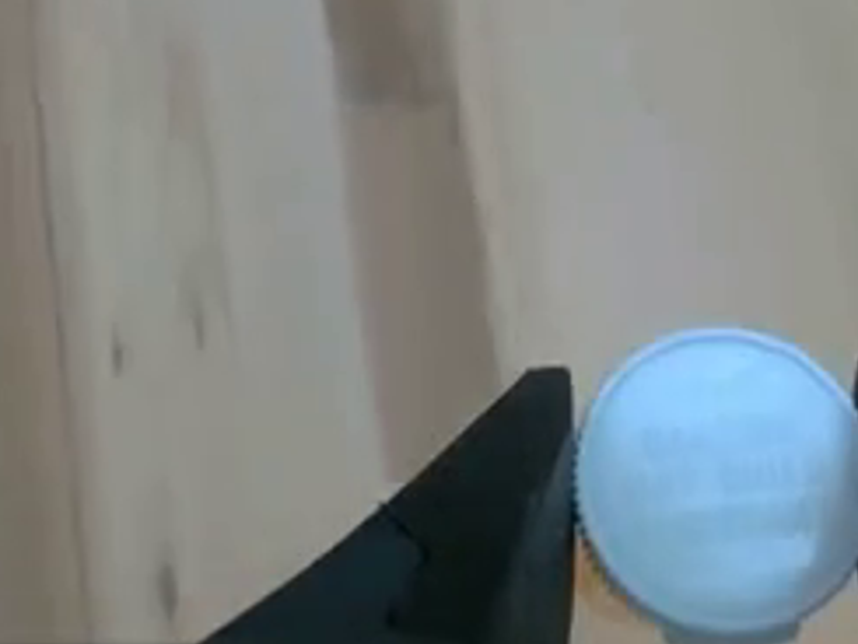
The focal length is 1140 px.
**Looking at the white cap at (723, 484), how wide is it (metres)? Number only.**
0.026

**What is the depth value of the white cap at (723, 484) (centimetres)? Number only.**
9.5

